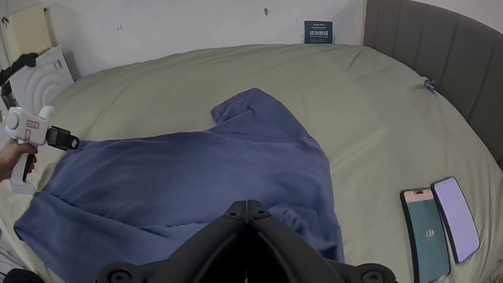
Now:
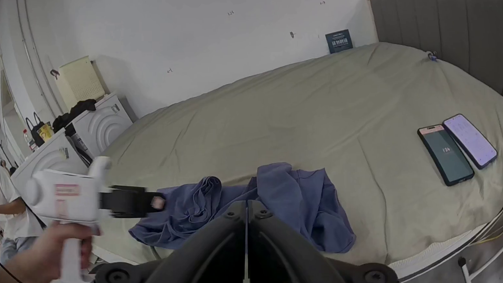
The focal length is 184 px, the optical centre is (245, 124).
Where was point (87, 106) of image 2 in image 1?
[27, 61]
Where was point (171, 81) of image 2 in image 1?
[119, 41]
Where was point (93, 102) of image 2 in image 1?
[35, 56]
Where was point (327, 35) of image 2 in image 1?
[306, 22]
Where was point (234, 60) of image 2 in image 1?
[192, 27]
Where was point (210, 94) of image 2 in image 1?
[155, 62]
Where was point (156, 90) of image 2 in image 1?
[102, 49]
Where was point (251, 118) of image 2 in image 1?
[182, 109]
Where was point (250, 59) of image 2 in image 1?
[211, 29]
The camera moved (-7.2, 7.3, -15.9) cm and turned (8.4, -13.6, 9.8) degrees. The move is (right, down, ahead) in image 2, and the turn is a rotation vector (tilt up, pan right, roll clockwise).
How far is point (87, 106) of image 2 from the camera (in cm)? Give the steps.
In image 1: (27, 61)
Lens distortion: too large to triangulate
Depth ≈ 112.6 cm
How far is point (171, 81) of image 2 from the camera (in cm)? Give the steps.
In image 1: (119, 41)
Lens distortion: too large to triangulate
Depth ≈ 143.1 cm
